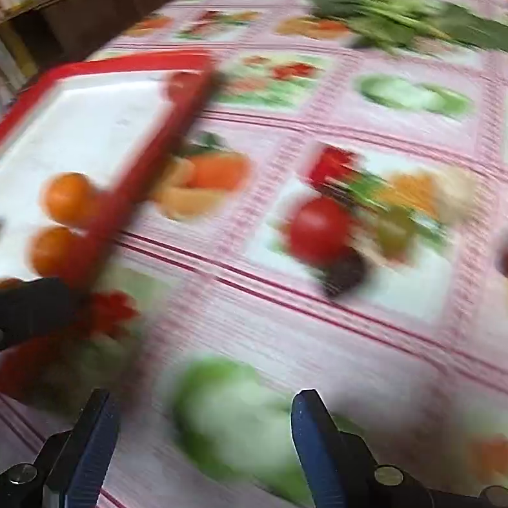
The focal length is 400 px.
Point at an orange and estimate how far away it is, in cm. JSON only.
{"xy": [50, 248], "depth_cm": 21.1}
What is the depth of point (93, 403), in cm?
10.8
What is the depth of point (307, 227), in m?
0.166
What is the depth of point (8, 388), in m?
0.181
